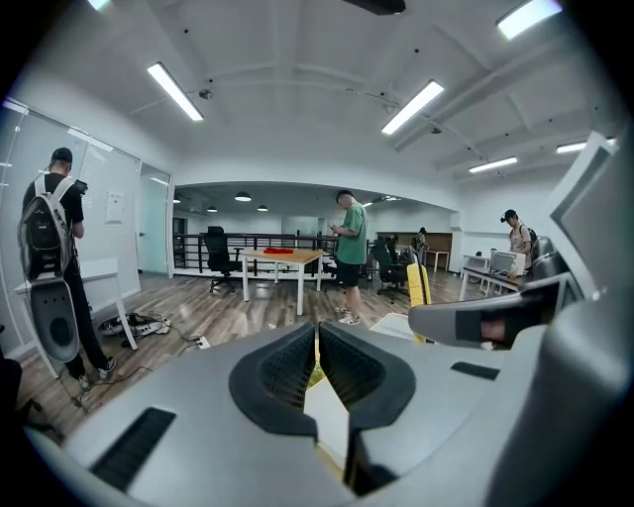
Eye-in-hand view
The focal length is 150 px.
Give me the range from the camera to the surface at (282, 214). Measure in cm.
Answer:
478.3 centimeters
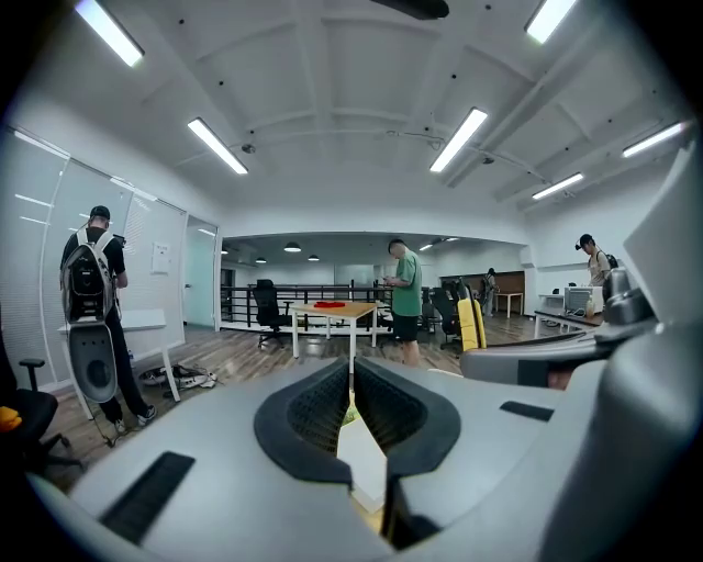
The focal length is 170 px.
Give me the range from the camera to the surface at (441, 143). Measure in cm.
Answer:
176.5 centimeters
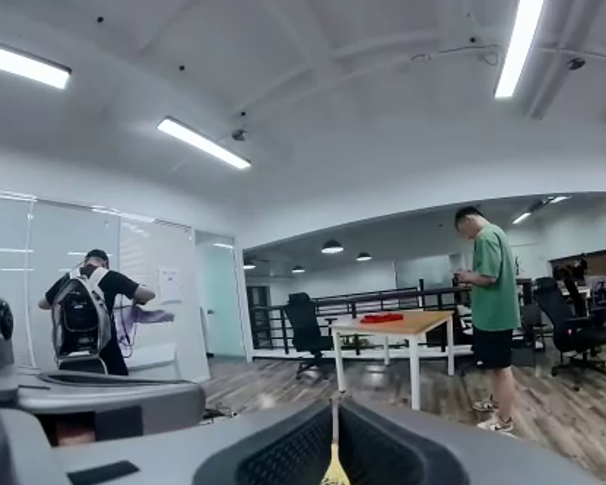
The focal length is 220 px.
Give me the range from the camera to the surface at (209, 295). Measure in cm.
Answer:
421.1 centimeters
